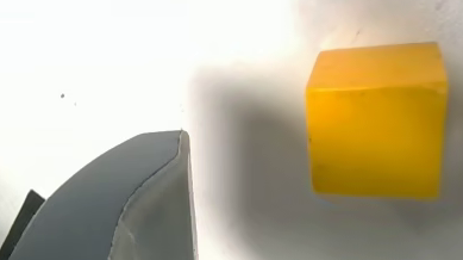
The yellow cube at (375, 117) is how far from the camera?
I'd say 14.3 cm.

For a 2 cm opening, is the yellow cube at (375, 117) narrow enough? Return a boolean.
False

